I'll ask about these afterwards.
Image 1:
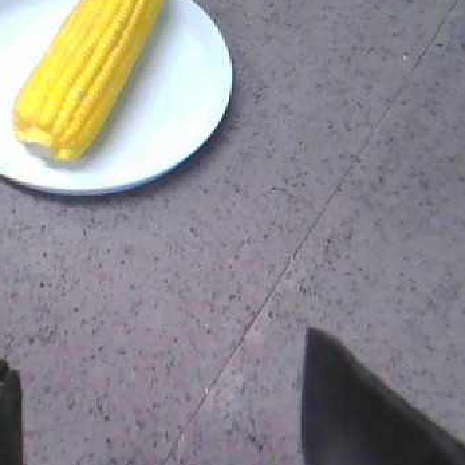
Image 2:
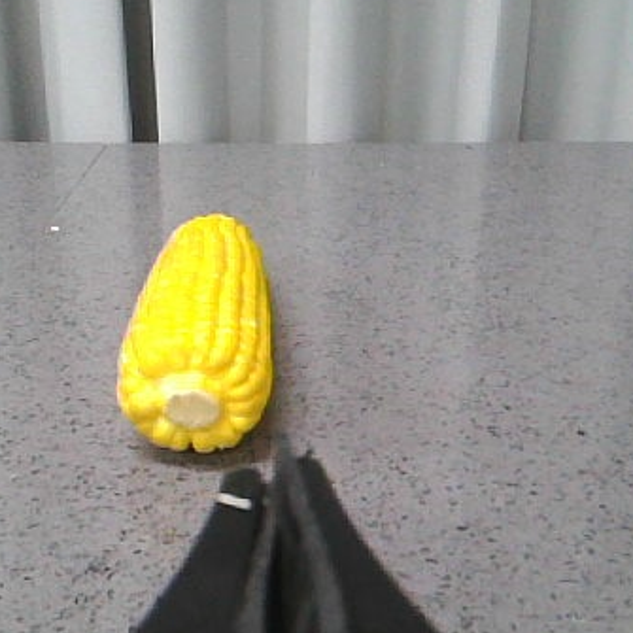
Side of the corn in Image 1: left.
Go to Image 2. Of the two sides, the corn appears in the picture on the left.
